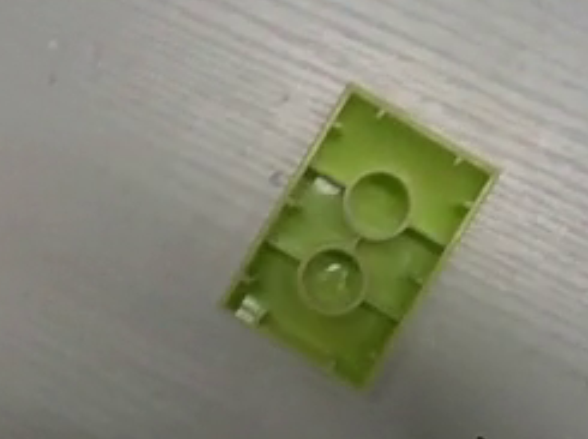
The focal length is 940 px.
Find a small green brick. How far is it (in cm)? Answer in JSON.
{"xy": [382, 197], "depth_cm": 16.8}
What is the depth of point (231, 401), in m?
0.196
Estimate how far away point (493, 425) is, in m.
0.192
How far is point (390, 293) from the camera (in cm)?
17.2
